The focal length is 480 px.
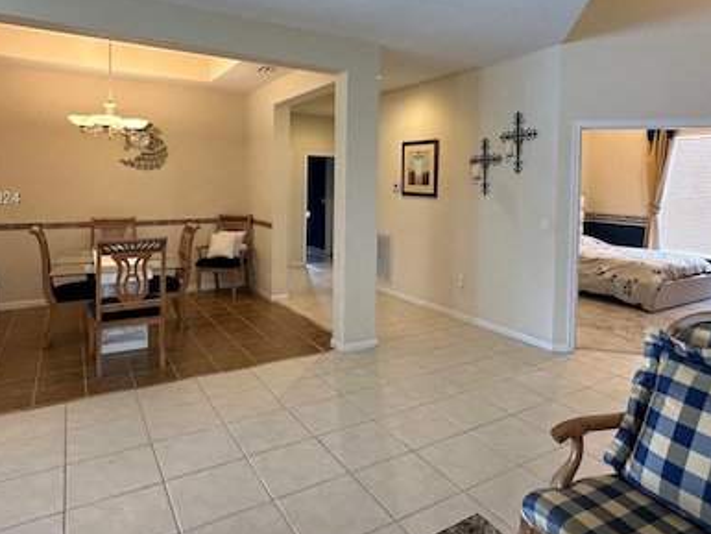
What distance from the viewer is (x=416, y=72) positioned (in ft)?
15.8

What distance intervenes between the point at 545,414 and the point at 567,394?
1.25ft

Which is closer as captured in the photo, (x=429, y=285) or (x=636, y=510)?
(x=636, y=510)

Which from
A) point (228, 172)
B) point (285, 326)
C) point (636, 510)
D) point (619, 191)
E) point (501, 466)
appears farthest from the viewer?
point (619, 191)

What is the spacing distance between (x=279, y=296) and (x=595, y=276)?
3.93 metres

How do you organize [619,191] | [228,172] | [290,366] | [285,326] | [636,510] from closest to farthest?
[636,510]
[290,366]
[285,326]
[228,172]
[619,191]

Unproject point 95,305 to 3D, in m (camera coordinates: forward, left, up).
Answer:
(3.82, 1.99, -0.26)

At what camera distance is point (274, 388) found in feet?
11.4

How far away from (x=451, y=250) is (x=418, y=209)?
717 millimetres

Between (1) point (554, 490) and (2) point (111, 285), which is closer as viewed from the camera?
(1) point (554, 490)

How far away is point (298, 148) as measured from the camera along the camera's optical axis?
7.86 metres

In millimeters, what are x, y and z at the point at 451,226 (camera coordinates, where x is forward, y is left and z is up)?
(5149, -1062, 478)

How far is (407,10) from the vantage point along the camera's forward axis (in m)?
3.02

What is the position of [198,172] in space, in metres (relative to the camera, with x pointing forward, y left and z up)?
(6.25, 2.06, 1.29)

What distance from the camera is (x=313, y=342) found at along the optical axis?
4.42 metres

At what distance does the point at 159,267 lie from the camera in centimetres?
417

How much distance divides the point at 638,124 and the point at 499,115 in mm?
1231

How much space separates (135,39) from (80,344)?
270 cm

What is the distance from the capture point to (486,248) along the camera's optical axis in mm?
4749

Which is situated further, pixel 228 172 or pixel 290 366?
pixel 228 172

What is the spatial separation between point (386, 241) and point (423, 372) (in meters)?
2.69

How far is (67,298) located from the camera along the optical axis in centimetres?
420

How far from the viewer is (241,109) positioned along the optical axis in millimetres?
6346
